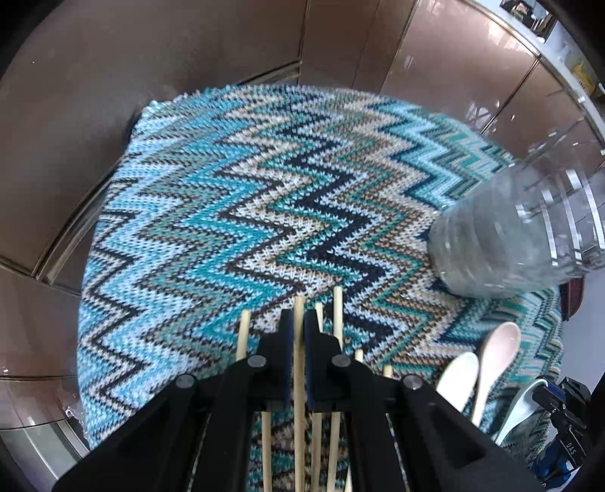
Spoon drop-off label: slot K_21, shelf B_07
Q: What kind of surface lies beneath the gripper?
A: It is a knitted cloth in blue, teal, white and brown tones.
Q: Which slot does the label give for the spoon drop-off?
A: The label gives slot K_21.
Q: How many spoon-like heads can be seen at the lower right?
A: Three spoon-like heads can be seen.
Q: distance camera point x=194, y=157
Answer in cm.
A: ~17.4 cm.
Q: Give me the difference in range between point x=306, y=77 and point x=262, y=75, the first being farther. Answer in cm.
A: ~8.8 cm.
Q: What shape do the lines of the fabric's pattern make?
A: Zigzags
